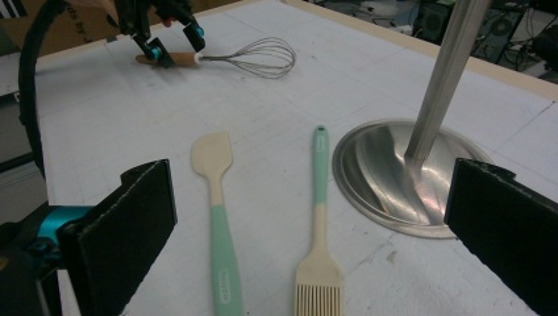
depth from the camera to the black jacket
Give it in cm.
not in this picture
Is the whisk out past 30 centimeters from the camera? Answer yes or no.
yes
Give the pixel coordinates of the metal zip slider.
not visible
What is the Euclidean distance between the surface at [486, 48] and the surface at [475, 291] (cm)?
170.7 centimeters
